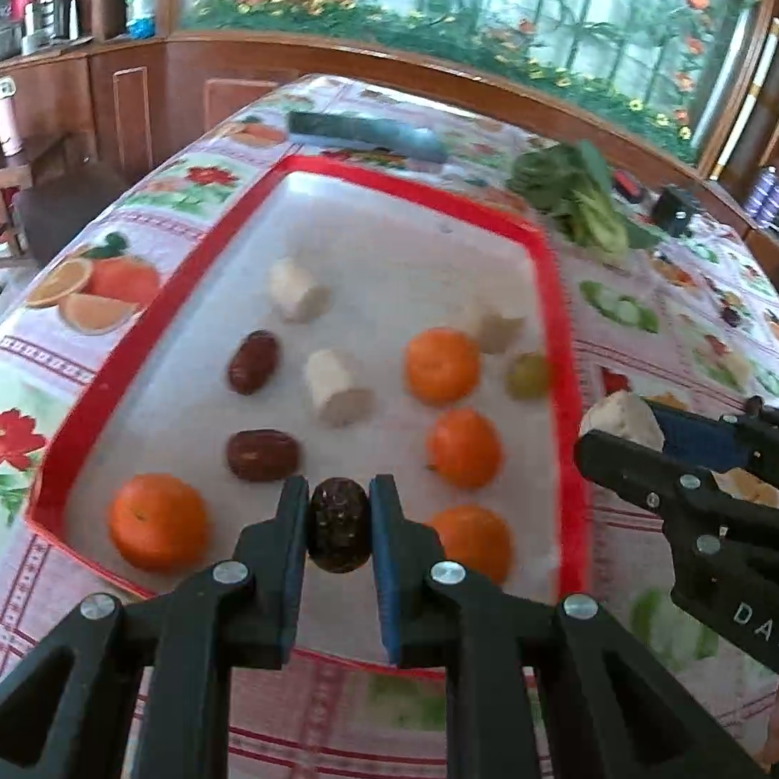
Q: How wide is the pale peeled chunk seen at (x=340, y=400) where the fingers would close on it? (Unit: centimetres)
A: 2.0 cm
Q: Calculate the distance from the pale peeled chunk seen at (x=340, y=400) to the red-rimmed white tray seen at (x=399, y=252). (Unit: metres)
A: 0.145 m
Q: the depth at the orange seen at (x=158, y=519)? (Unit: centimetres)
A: 12.5 cm
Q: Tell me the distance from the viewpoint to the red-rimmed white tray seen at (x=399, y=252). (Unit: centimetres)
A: 28.1 cm
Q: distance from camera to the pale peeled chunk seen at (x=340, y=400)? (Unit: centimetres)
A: 17.7 cm
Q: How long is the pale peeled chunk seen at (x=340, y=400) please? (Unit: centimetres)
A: 3.3 cm
